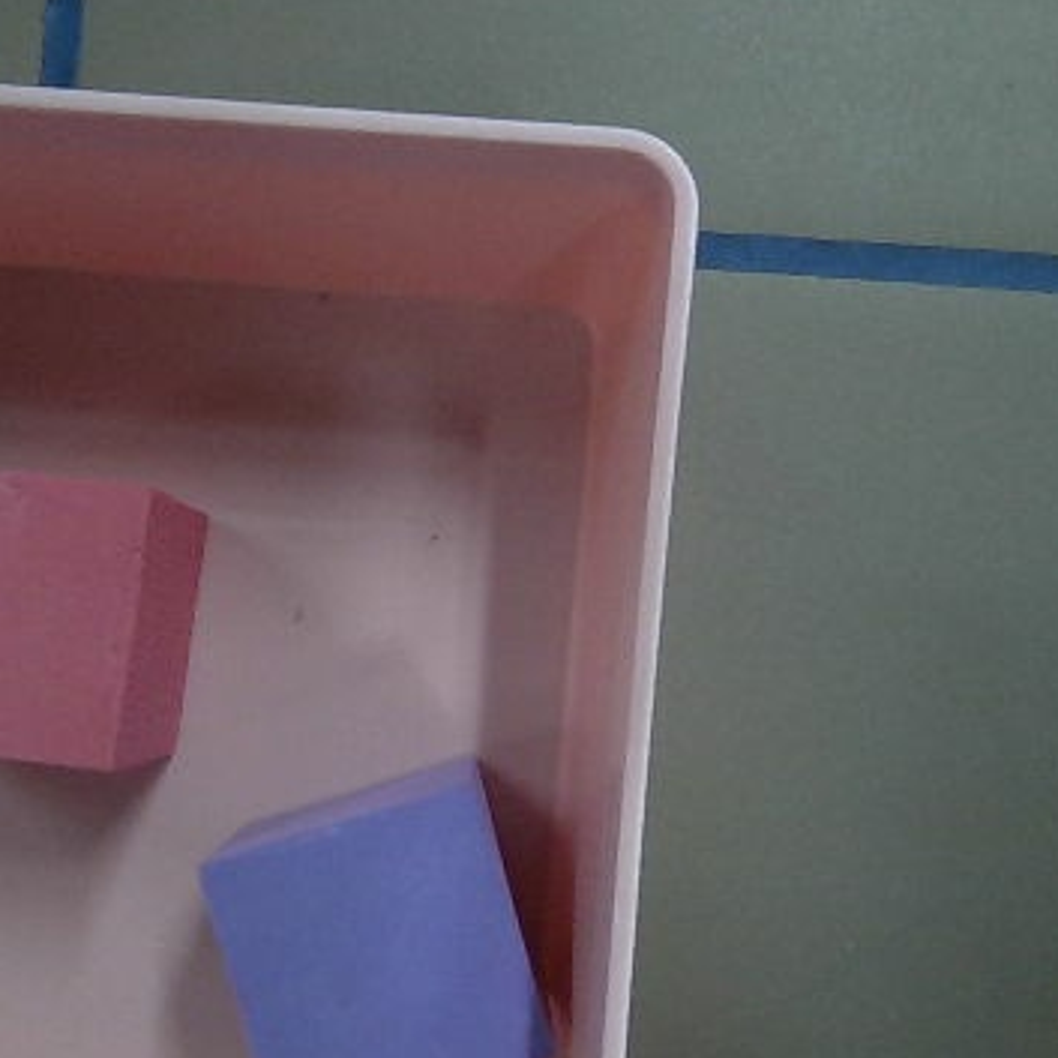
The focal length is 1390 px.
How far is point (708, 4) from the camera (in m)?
0.367
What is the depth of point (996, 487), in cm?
35.8
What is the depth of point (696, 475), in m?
0.359
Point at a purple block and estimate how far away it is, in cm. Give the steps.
Location: (361, 906)
Endpoints: (237, 993), (515, 909)
Apparent size = √((515 − 237)² + (993 − 909)²) = 290 px
True size ≈ 6.1 cm
Depth = focal length × true size ÷ apparent size = 1390 × 6.1 ÷ 290 = 29.2 cm
